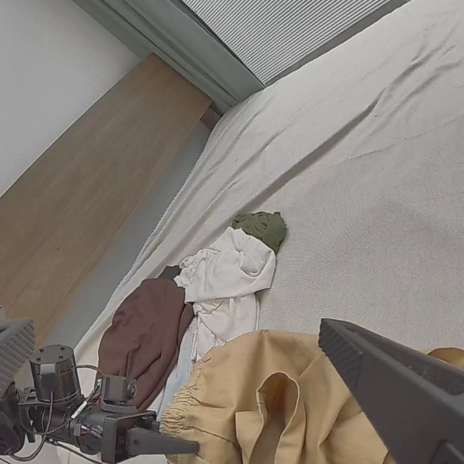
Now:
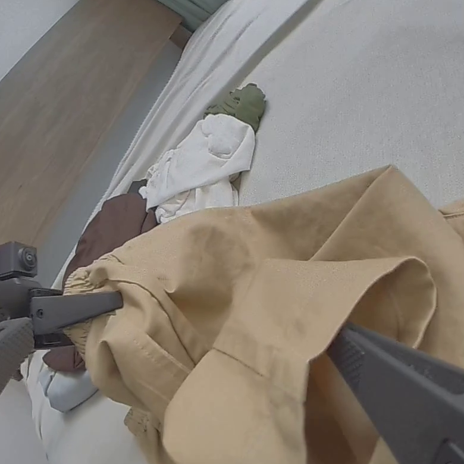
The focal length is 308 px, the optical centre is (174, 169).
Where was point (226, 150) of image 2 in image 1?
[254, 270]
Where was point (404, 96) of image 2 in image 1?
[382, 263]
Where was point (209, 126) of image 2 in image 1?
[240, 242]
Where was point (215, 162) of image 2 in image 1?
[245, 278]
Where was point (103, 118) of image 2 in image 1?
[136, 192]
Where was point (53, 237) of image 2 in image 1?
[83, 296]
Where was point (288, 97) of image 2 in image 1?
[304, 231]
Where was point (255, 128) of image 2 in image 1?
[276, 251]
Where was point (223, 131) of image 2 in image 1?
[252, 252]
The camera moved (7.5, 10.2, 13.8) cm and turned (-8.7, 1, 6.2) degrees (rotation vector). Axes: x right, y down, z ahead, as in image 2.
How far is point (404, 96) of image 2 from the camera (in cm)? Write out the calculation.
Same point in image 1: (382, 263)
Lens distortion: too large to triangulate
Estimated depth: about 22.3 cm
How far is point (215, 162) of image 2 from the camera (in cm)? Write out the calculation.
Same point in image 1: (245, 278)
Lens distortion: too large to triangulate
Estimated depth: about 38.1 cm
